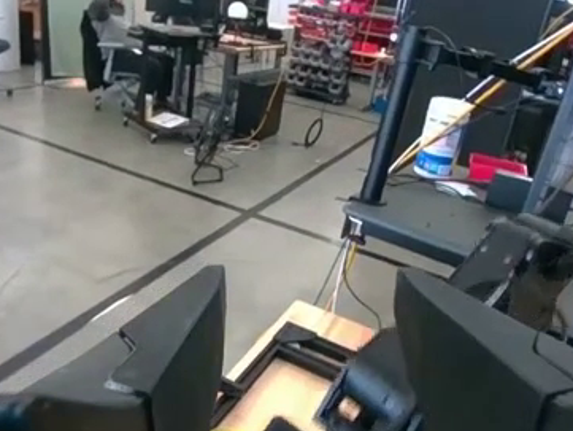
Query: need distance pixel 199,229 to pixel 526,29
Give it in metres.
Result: 2.08 meters
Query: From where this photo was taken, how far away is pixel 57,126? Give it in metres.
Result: 4.41 meters
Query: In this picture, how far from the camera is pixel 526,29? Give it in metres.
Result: 2.62 meters
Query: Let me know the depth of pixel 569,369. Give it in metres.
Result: 0.07 meters
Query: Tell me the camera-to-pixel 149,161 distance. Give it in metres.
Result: 3.98 meters
